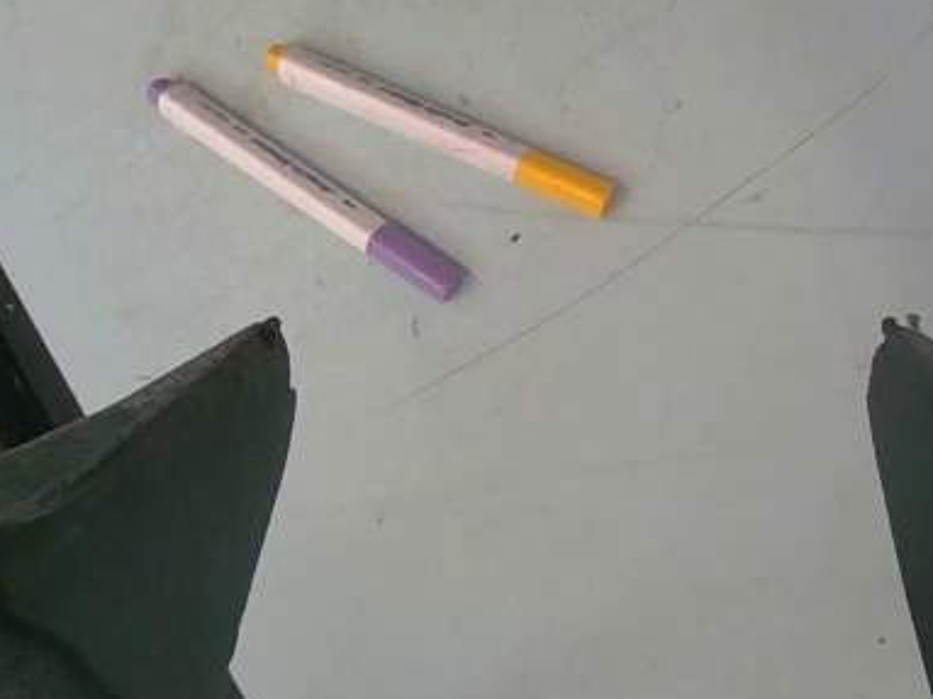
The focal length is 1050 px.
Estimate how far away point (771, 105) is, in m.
0.337
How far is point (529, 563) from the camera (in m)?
0.339
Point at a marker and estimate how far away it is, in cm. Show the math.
Position in the image: (388, 244)
Opposite edges: (151, 86), (457, 290)
Size in the image = sqrt((457 - 151)**2 + (290 - 86)**2) = 368 px
Real size ~ 12.2 cm
Depth = focal length * real size / size in the image = 1050 * 12.2 / 368 = 34.8 cm
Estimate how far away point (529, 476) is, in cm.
34.0
